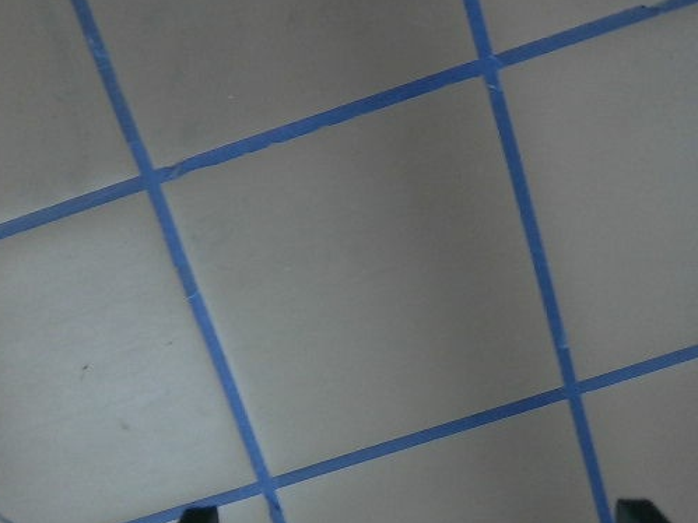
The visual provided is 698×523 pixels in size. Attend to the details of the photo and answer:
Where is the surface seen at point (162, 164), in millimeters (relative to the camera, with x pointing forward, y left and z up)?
(446, 126, 66)

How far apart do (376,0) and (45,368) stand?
13.60 inches

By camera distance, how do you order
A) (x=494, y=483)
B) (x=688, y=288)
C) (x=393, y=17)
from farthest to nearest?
(x=494, y=483)
(x=688, y=288)
(x=393, y=17)

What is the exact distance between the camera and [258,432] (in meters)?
0.482

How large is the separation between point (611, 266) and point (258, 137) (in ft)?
0.861

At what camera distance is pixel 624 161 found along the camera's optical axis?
44.3cm

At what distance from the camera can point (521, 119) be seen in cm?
43.9

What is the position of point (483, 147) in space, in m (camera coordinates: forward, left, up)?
(0.442, -0.091, 0.077)

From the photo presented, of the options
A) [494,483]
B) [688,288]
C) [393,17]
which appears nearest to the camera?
[393,17]

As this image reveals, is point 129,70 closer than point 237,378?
Yes

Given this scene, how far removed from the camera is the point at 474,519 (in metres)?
0.495

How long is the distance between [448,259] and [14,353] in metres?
0.318

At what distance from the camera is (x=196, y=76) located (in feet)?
1.428

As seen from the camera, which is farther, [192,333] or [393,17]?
[192,333]

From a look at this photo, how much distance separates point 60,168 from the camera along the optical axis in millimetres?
447

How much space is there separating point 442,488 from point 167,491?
210 millimetres

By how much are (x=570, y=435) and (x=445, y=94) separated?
0.267 meters

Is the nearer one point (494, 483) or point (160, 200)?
point (160, 200)

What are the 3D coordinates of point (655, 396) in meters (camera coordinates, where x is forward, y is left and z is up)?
(0.475, -0.228, -0.100)

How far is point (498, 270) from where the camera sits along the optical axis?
0.458 meters

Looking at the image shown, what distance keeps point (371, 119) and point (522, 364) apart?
20.6 cm

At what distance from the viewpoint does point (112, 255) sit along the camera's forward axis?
18.03 inches

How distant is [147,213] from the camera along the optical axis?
0.452 meters
